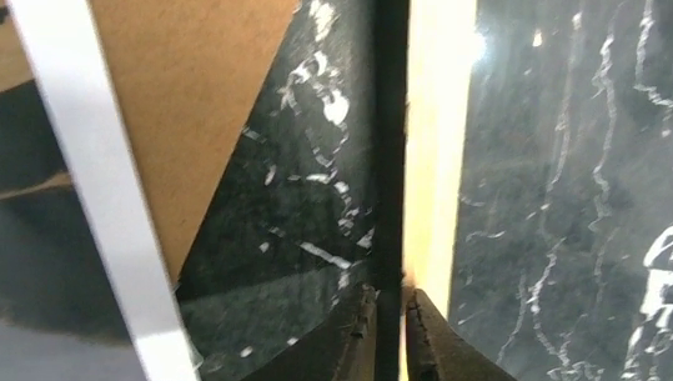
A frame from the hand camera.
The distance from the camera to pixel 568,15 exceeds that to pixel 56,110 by 0.024 metres.
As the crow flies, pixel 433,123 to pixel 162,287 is 0.081 metres.
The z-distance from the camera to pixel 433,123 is 0.137 metres.
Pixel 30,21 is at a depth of 0.107 metres.
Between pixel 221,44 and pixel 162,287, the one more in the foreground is pixel 221,44.
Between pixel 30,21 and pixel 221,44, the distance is 0.034 metres.
